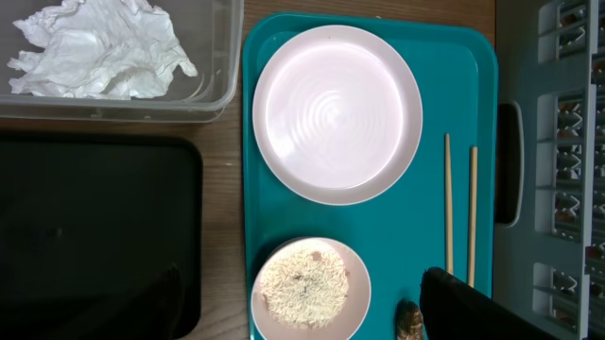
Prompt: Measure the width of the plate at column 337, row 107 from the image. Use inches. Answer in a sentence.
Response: The plate at column 337, row 107 has a width of 7.3 in.

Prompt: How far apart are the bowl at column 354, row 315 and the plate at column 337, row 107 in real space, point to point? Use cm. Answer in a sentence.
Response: A string stretched from the bowl at column 354, row 315 to the plate at column 337, row 107 would measure 22.2 cm.

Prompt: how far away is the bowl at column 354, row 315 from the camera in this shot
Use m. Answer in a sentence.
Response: The camera sees the bowl at column 354, row 315 at a depth of 0.321 m.

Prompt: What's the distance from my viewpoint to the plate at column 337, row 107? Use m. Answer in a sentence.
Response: The depth of the plate at column 337, row 107 is 0.333 m.

